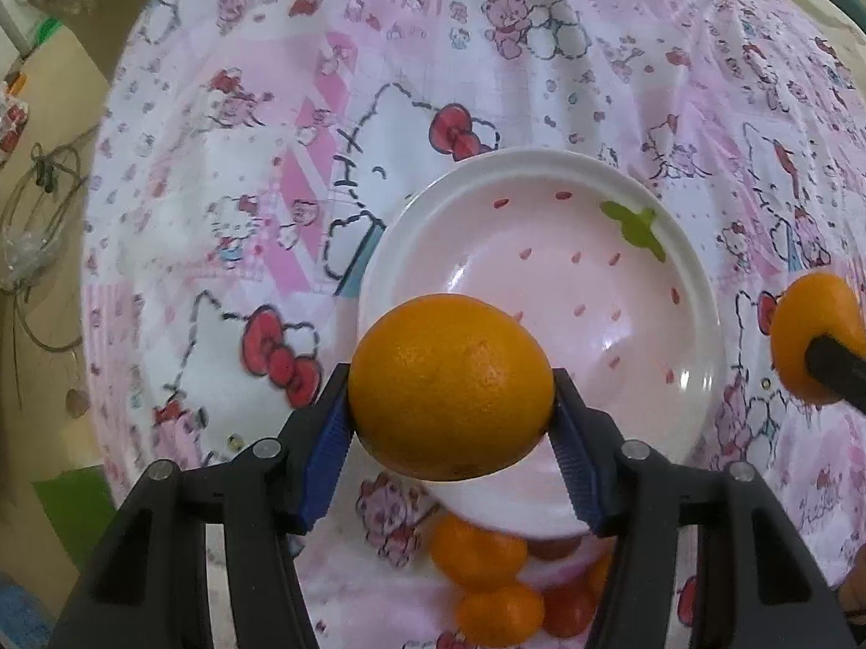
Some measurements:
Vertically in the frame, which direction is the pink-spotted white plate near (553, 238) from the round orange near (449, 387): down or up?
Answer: Up
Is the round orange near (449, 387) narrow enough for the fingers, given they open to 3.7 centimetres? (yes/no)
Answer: No
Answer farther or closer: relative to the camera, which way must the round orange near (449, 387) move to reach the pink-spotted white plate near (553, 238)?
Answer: Farther
